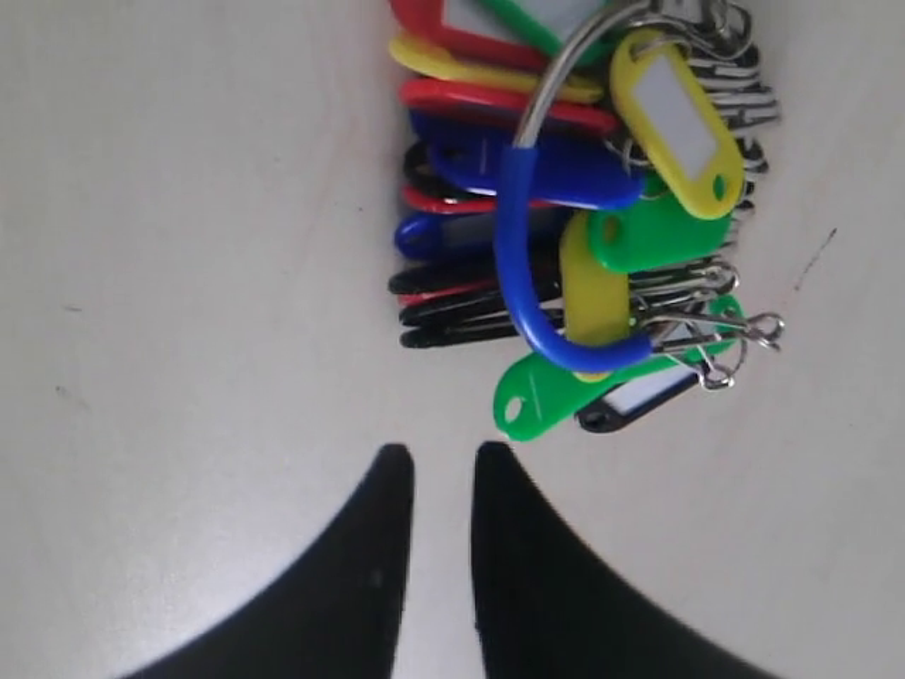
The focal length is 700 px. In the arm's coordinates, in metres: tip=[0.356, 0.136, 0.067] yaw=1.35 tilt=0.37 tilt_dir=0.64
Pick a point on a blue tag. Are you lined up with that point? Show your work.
Blue tag: at (576, 176)
Going straight down, the gripper lands at: (368, 284)
Gap right in the picture ~ 0.039 m
Gap up in the picture ~ 0.036 m
Picture right, in the arm's axes = (cos(yaw), sin(yaw)) = (cos(1.35), sin(1.35)) = (0.219, 0.976)
Picture up, in the arm's axes = (-sin(yaw), cos(yaw)) = (-0.976, 0.219)
Move = gap right * picture right + gap up * picture up = 0.039 * (0.219, 0.976) + 0.036 * (-0.976, 0.219) = (-0.027, 0.046) m
New position = tip + move = (0.356, 0.136) + (-0.027, 0.046) = (0.329, 0.182) m
Length of the move = sqrt((-0.027)**2 + 0.046**2) = 0.053 m
Lined up (within 0.02 m)? 0.053 >= 0.02, so no
